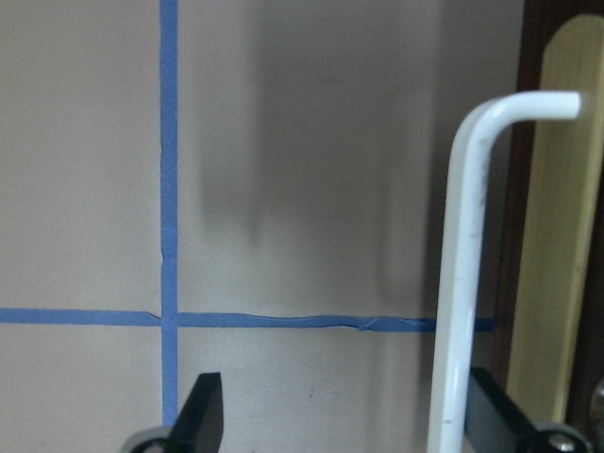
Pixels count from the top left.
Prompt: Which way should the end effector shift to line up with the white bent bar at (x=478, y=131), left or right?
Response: Right.

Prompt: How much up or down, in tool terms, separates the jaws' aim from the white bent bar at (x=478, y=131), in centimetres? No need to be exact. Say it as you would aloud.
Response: Up: nine centimetres.

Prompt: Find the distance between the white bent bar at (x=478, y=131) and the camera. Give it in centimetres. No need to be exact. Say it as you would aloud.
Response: Fourteen centimetres.

